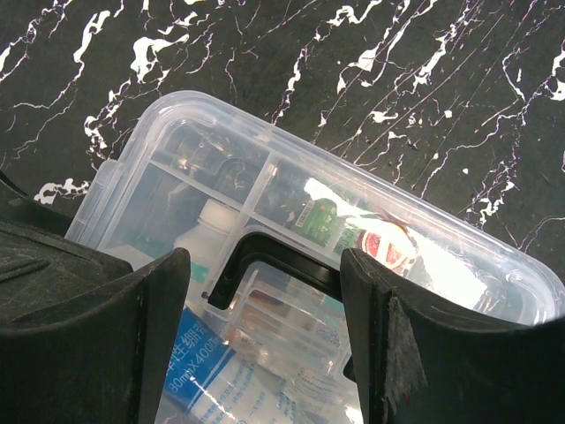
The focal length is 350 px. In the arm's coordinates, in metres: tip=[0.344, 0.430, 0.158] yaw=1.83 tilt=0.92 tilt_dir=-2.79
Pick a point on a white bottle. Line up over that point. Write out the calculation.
White bottle: at (203, 240)
Where the gripper would land: (266, 253)
Gap right in the image ≈ -0.030 m
Gap up in the image ≈ 0.006 m
Image right, in the arm's axes = (cos(yaw), sin(yaw)) = (cos(1.83), sin(1.83)) = (-0.256, 0.967)
Image up, in the arm's axes = (-sin(yaw), cos(yaw)) = (-0.967, -0.256)
Move = gap right × image right + gap up × image up = -0.030 × (-0.256, 0.967) + 0.006 × (-0.967, -0.256) = (0.002, -0.031) m
Goal = tip + move = (0.344, 0.430) + (0.002, -0.031) = (0.346, 0.399) m
Distance to move = √(0.002² + (-0.031)²) = 0.031 m
Lined up before moving (within 0.02 m)? 0.031 ≥ 0.02, so no
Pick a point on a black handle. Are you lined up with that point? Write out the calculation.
Black handle: at (258, 246)
Where the gripper would land: (266, 253)
Gap right in the image ≈ -0.003 m
Gap up in the image ≈ 0.003 m
Image right, in the arm's axes = (cos(yaw), sin(yaw)) = (cos(1.83), sin(1.83)) = (-0.256, 0.967)
Image up, in the arm's axes = (-sin(yaw), cos(yaw)) = (-0.967, -0.256)
Move = gap right × image right + gap up × image up = -0.003 × (-0.256, 0.967) + 0.003 × (-0.967, -0.256) = (-0.002, -0.004) m
Goal = tip + move = (0.344, 0.430) + (-0.002, -0.004) = (0.342, 0.426) m
Distance to move = √((-0.002)² + (-0.004)²) = 0.004 m
Lined up (within 0.02 m)? 0.004 < 0.02, so yes
